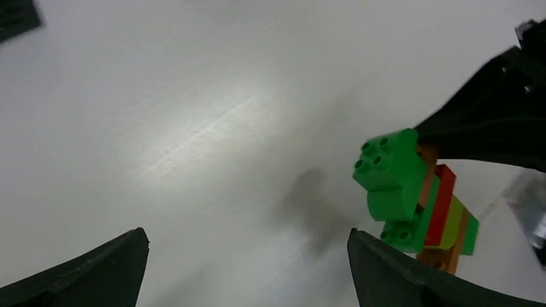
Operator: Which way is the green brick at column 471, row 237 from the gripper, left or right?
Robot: right
